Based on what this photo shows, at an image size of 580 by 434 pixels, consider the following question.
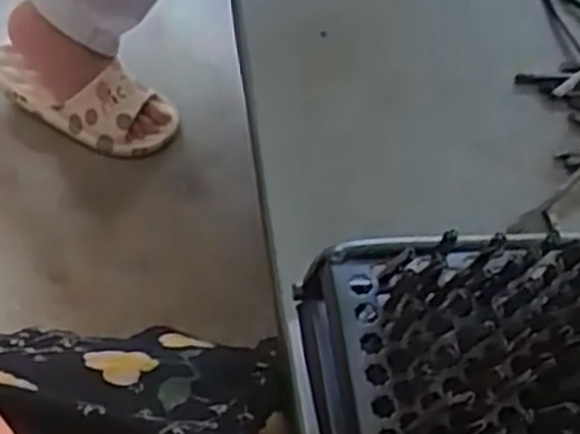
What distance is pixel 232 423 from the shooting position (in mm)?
412

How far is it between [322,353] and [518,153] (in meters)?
0.187

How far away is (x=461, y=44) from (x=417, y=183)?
0.096 metres

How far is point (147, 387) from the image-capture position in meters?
0.419

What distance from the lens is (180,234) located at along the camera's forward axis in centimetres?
97.3

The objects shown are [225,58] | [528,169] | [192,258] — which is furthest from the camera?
[225,58]

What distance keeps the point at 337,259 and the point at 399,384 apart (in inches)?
2.13

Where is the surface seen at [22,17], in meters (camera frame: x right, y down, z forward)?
(-0.315, -0.236, 0.999)

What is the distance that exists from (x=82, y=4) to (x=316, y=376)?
0.707 meters

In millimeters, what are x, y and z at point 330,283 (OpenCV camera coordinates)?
(15, 26, 330)

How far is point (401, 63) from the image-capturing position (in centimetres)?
50.3

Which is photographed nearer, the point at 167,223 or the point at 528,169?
the point at 528,169

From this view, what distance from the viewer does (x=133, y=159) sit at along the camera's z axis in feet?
3.387

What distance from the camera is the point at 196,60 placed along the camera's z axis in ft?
3.886

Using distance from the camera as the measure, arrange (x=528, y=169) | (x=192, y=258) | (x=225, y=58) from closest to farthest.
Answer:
(x=528, y=169)
(x=192, y=258)
(x=225, y=58)

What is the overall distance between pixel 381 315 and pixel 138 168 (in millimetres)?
753

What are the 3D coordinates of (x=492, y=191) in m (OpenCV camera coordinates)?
(0.104, -0.012, 0.466)

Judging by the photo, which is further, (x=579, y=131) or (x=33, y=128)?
(x=33, y=128)

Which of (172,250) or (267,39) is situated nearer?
(267,39)

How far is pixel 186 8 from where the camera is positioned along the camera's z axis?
3.794 feet

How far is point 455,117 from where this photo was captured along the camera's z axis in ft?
1.603

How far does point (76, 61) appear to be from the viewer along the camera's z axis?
3.211ft

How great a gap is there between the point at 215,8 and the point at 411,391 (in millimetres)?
929
